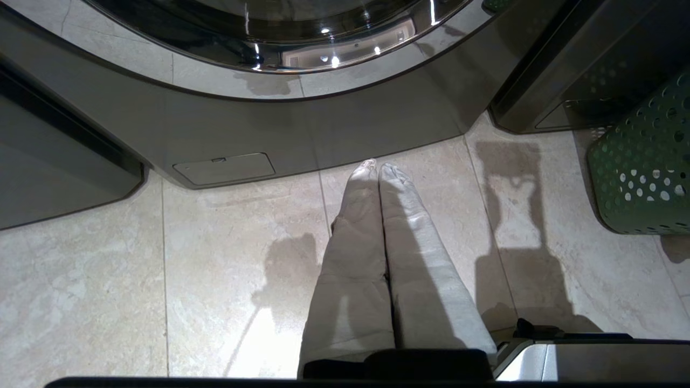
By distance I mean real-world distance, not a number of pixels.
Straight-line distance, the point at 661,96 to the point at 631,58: 7.7 cm.
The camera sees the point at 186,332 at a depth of 66.6 cm.
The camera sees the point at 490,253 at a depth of 71.6 cm.
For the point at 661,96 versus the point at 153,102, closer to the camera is the point at 153,102.
